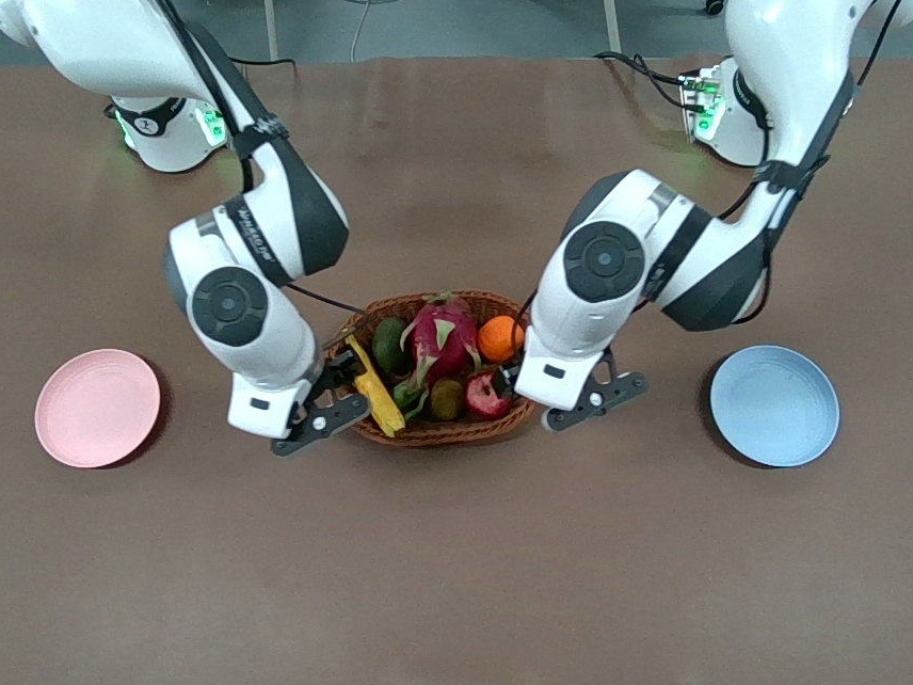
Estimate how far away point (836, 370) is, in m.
1.131
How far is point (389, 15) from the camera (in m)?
2.503
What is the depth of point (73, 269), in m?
1.228
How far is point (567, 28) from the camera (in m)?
2.457
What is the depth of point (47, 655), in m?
1.001
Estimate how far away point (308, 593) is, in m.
1.029
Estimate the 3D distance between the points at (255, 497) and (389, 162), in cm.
64.0
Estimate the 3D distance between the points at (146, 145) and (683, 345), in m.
0.988
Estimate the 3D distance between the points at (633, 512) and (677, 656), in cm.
20.8
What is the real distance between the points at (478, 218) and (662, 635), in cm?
74.0
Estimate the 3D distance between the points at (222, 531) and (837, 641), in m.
0.906
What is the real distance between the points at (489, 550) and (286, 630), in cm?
31.4
